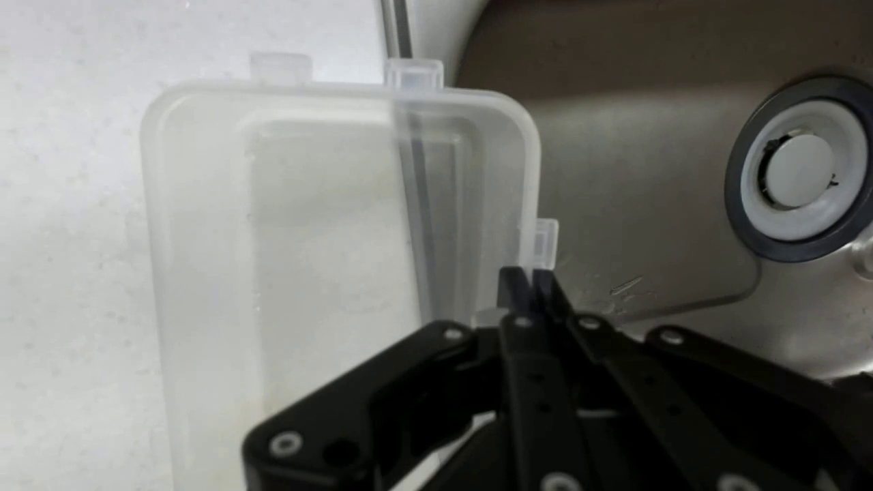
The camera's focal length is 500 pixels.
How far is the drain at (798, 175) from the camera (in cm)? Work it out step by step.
Real span ≈ 18.3 cm
Endpoints: (798, 83), (798, 261)
Apparent span = 261 - 83 = 178 px
Depth = focal length · real span / apparent span = 500 · 18.3 / 178 = 51.4 cm
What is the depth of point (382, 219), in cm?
23.4
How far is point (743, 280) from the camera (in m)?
0.518
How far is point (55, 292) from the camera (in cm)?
23.9
